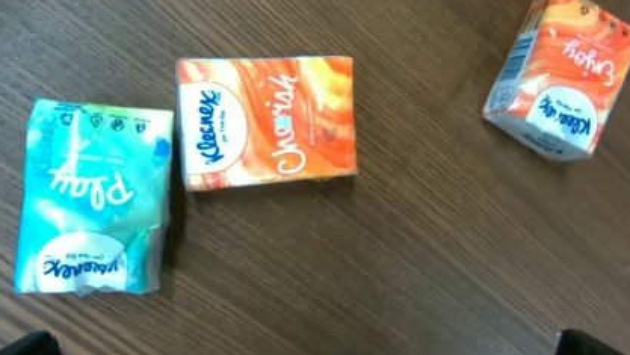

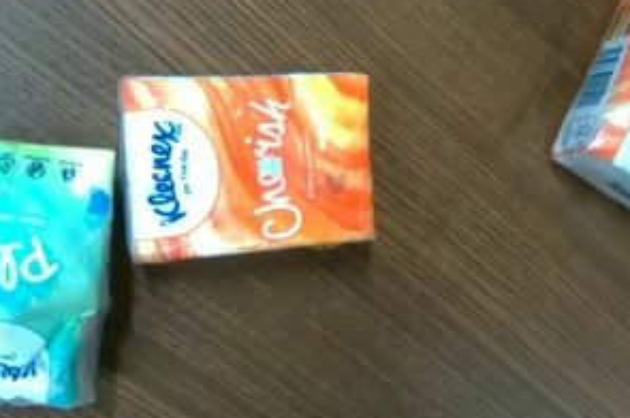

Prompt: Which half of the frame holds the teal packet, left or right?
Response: Left.

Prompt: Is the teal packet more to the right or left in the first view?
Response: Left.

